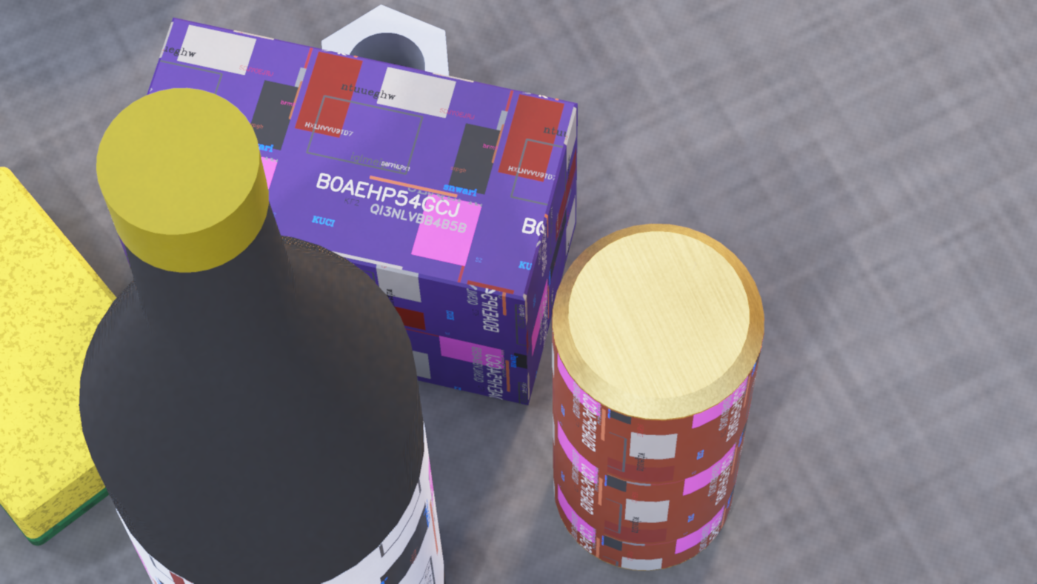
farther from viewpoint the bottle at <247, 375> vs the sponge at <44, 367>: sponge
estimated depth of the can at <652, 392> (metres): 0.632
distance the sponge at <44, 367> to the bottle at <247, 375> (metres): 0.237
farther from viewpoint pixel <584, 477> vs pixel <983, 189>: pixel <983, 189>
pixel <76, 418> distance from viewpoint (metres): 0.743
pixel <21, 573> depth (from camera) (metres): 0.756
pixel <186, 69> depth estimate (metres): 0.729
